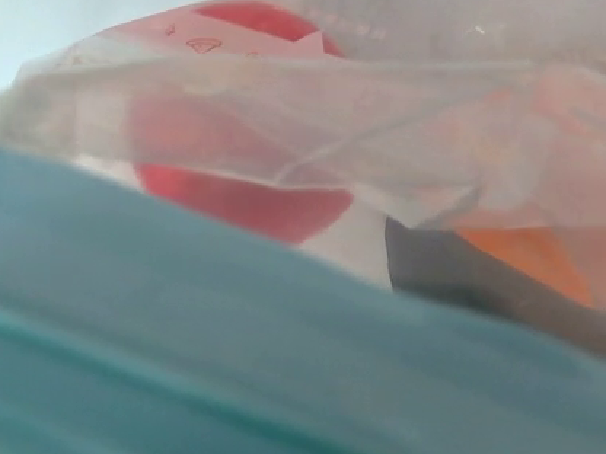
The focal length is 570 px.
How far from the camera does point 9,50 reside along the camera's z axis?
0.32 meters

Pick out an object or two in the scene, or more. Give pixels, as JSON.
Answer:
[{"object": "orange fruit", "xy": [587, 258]}]

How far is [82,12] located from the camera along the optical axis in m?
0.30

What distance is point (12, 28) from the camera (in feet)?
1.04

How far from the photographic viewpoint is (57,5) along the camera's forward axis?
30.6cm
